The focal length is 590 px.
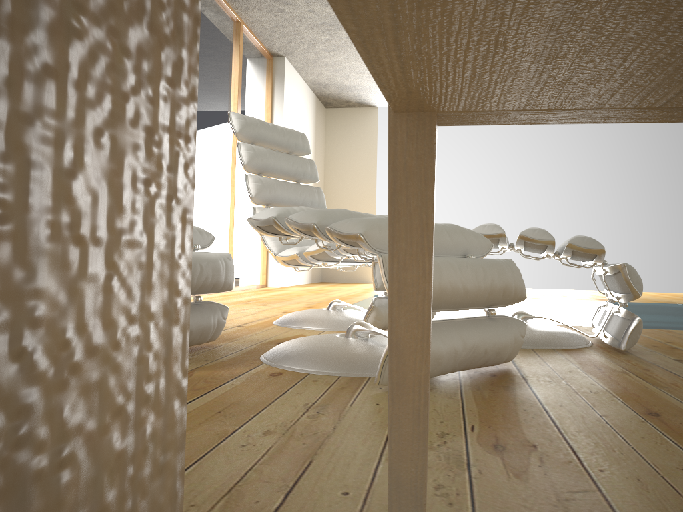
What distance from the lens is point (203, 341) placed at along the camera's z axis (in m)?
1.80

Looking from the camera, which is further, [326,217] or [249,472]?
[326,217]

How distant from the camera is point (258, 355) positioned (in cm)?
173

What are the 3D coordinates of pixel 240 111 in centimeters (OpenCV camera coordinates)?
(-91, -114, 534)

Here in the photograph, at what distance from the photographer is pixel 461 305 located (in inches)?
57.1

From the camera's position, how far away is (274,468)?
0.80 meters

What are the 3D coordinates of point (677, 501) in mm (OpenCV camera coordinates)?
(407, 319, 717)

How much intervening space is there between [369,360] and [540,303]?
349cm

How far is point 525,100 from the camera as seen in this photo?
0.38m

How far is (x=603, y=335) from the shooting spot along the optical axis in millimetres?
2107

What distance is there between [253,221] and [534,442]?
3.15ft

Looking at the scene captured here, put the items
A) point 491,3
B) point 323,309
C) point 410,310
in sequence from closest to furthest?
point 491,3 < point 410,310 < point 323,309

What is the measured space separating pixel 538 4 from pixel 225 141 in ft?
16.3

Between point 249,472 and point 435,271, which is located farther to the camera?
point 435,271

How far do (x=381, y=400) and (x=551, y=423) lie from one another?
1.08ft

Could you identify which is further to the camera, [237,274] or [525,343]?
[237,274]

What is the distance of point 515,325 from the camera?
1.60 meters

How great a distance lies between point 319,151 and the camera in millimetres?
7964

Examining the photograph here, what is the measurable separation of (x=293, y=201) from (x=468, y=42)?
2.58 m

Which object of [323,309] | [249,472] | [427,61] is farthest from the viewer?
[323,309]

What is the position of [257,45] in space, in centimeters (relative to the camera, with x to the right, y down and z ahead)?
(-83, -190, 582)

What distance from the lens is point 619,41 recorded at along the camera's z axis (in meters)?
0.28

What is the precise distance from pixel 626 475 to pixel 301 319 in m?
1.80
